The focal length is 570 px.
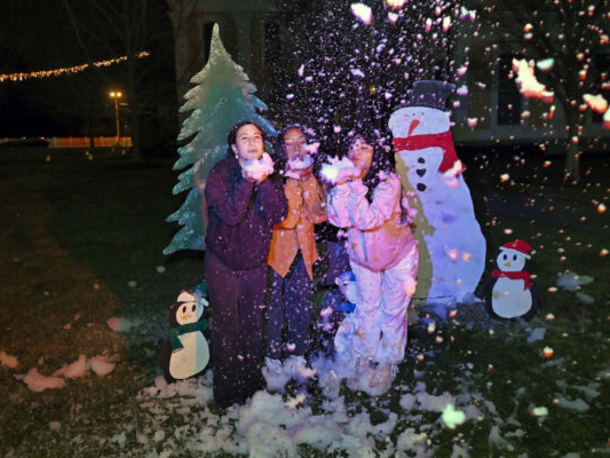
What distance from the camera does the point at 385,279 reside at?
384 cm

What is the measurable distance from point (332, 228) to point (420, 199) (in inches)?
51.0

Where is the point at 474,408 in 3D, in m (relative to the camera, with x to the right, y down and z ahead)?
(1.07, 1.13, 3.59)

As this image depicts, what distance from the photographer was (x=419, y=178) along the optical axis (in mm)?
4948

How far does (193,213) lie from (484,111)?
18.0m

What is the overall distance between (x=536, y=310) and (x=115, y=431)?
3539 millimetres

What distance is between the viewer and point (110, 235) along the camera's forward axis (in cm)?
915

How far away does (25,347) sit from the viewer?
183 inches

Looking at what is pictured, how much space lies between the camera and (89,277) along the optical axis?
6.71 meters

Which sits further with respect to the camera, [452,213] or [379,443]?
[452,213]

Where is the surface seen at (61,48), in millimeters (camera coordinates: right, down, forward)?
(-12150, -8985, 28292)

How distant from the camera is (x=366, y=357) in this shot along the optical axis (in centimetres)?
399

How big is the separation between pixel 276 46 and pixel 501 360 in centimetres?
888

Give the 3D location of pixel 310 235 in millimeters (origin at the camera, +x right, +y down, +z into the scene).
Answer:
(41, 45, 4043)

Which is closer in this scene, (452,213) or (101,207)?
(452,213)

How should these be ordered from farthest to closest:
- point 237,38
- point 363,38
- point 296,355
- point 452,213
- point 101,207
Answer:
1. point 237,38
2. point 101,207
3. point 363,38
4. point 452,213
5. point 296,355

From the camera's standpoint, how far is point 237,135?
3.27 metres

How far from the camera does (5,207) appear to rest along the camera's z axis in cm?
1239

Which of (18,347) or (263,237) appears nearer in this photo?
(263,237)

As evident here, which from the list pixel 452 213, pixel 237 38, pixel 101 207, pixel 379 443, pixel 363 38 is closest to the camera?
pixel 379 443

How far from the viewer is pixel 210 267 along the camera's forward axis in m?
3.41

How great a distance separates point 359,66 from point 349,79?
0.59 ft

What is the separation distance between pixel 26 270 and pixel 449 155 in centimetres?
531
